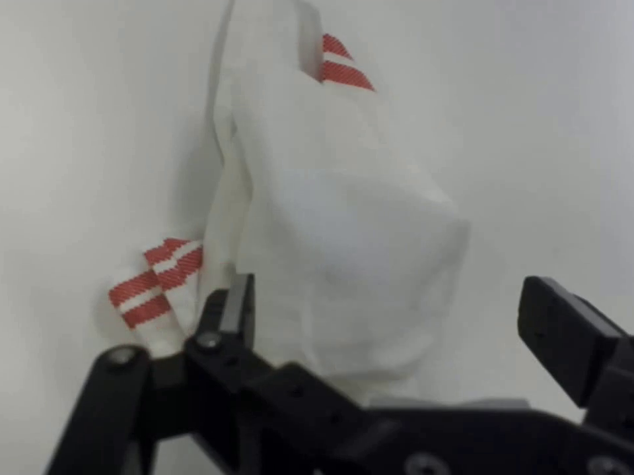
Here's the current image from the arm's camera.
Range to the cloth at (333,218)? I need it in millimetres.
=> About 201 millimeters
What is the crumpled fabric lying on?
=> A plain, pale surface
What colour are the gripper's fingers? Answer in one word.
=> Black
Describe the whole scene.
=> A crumpled white cloth with red stripes showing in places lies on a plain, pale surface. Dark gripper parts reach into view along the bottom and at the right edge. Nothing else stands out on the surface.
